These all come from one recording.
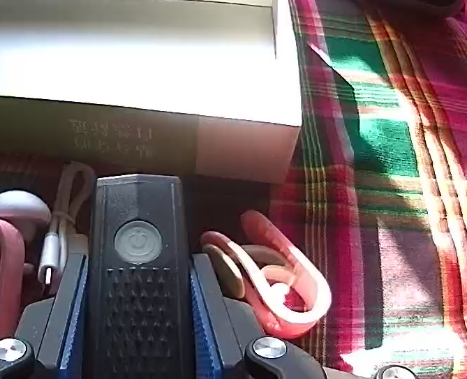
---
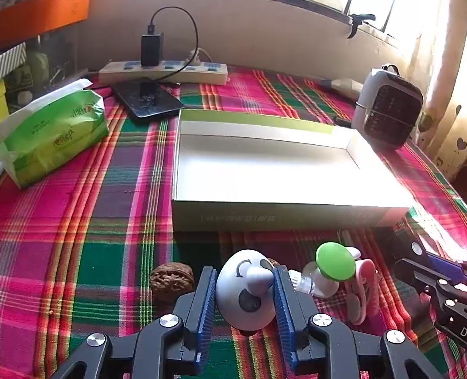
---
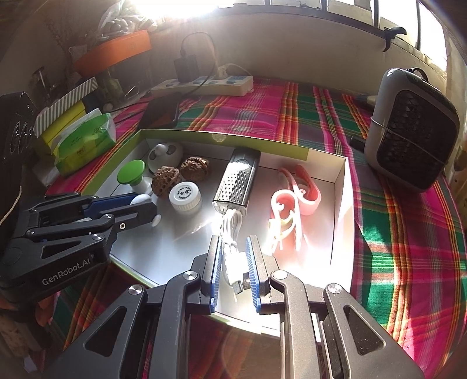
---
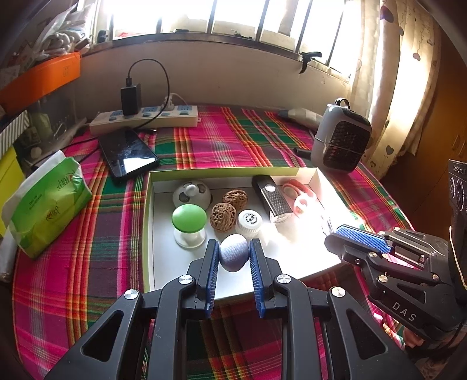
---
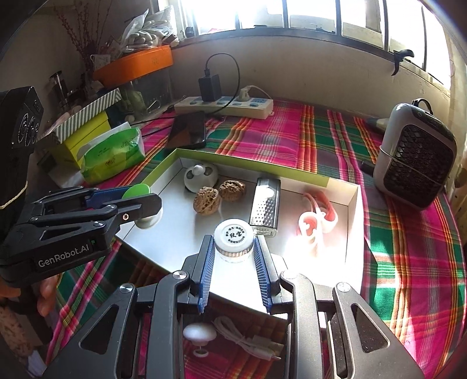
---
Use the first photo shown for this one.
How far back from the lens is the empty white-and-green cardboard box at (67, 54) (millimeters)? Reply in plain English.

The depth of the empty white-and-green cardboard box at (67, 54) is 219 mm.

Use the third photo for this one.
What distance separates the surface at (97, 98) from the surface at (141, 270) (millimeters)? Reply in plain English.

The straight-line distance between the surface at (97, 98) and the surface at (141, 270) is 580 mm.

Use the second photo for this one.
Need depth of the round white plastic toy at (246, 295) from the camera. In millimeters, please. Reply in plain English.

Judging by eye, the round white plastic toy at (246, 295) is 106 mm from the camera.

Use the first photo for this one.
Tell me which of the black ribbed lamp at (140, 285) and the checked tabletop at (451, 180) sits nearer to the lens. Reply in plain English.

Out of the black ribbed lamp at (140, 285) and the checked tabletop at (451, 180), closest to the camera is the black ribbed lamp.

